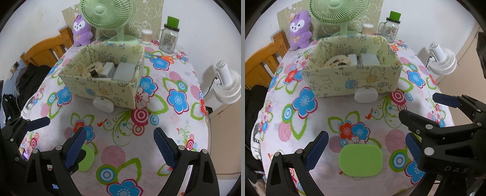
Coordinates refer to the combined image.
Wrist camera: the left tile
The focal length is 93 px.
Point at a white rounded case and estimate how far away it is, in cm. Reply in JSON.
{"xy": [103, 104], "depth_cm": 20.8}
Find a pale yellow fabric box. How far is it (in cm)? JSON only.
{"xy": [102, 89], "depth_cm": 18.1}
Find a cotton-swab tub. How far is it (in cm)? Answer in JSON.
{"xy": [146, 37], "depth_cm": 36.1}
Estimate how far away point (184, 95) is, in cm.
24.5
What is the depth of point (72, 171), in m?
0.072
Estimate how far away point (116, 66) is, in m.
0.306
